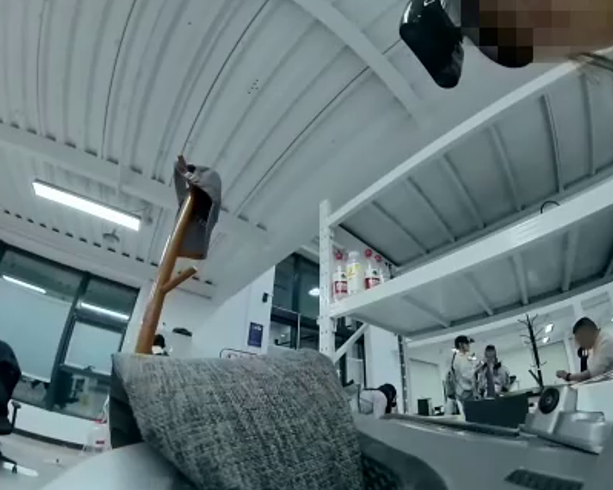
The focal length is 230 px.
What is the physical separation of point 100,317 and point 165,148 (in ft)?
9.496

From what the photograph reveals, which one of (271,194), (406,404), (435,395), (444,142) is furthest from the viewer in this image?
(435,395)

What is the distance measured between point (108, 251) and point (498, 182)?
14.480 feet

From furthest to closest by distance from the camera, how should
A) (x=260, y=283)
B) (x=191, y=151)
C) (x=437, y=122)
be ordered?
(x=260, y=283)
(x=191, y=151)
(x=437, y=122)

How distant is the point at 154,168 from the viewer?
77.94 inches

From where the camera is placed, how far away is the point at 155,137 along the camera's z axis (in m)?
1.746

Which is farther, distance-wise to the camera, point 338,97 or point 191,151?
point 191,151

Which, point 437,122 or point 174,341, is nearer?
point 437,122

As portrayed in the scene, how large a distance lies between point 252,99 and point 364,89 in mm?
788

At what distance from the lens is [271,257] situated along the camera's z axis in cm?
281.0

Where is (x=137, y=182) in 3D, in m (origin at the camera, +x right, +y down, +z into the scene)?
(-1.574, -0.662, 1.936)

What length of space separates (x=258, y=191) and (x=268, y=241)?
63.6cm

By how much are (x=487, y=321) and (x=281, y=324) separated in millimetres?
4230

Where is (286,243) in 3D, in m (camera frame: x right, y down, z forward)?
(-0.220, -0.020, 2.584)

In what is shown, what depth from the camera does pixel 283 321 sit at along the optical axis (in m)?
4.638

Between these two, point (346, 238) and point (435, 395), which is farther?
point (435, 395)

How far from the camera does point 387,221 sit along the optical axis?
1.051 meters

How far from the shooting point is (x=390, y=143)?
6.081ft

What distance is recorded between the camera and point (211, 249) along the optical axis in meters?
3.067

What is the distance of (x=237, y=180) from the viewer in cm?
220.6

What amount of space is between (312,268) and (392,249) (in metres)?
4.788

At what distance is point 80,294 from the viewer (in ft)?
8.865

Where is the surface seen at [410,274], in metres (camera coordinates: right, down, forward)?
(0.299, 0.076, 0.633)
